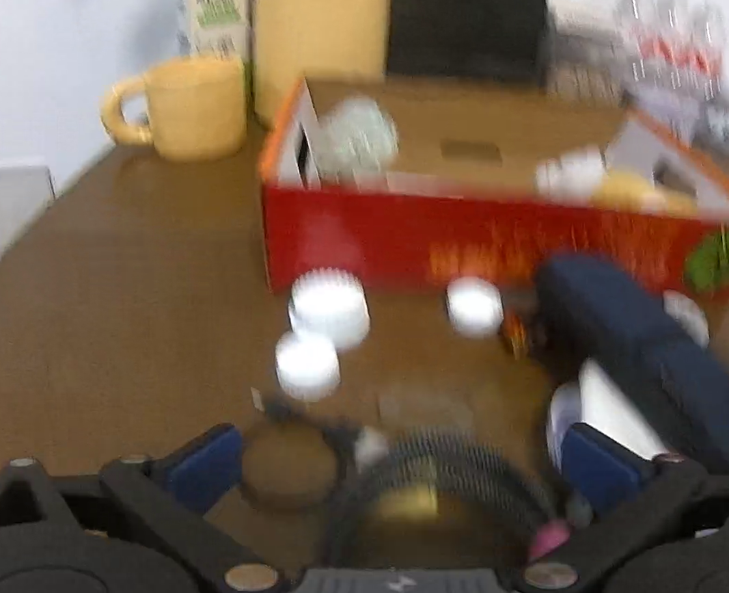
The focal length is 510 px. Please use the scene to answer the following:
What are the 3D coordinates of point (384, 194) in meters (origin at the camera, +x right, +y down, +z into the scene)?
(0.009, -0.049, 0.244)

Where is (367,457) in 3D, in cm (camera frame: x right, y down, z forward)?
(0.1, 6.6, 20.1)

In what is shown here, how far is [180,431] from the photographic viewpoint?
8.29 inches

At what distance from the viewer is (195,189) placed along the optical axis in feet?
1.279

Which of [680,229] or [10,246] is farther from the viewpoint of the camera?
[10,246]

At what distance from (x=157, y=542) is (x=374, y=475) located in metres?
0.118

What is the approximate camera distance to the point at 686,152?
354mm

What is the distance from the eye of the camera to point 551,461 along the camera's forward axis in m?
0.204

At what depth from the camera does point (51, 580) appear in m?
0.051

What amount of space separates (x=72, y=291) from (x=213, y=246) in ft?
0.325

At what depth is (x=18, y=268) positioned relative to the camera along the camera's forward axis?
301mm

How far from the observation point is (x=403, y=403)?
0.228 m

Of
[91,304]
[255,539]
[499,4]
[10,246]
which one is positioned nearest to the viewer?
[255,539]

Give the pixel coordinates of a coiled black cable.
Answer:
(447, 481)

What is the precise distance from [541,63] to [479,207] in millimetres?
441

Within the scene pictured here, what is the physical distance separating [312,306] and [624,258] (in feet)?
0.599

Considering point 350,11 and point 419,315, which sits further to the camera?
point 350,11

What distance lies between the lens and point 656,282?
11.27 inches
